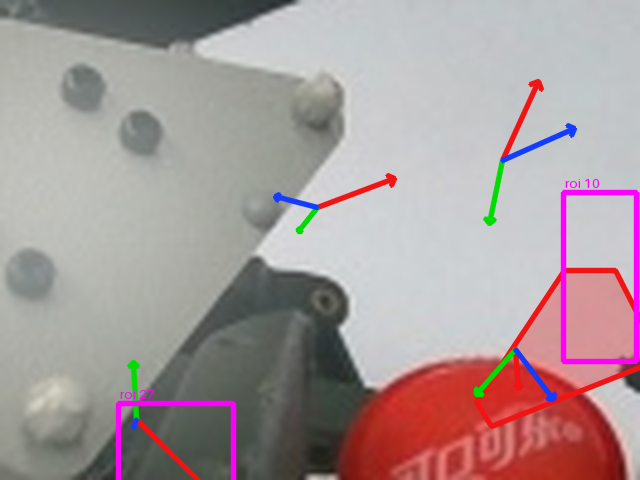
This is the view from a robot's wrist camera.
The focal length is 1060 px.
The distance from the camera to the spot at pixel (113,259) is 103 mm.
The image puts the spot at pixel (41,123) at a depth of 106 mm.
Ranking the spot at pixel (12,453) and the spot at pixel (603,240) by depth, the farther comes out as the spot at pixel (603,240).
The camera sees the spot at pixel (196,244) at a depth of 109 mm.
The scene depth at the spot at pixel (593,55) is 477 mm.
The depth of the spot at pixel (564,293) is 372 mm.
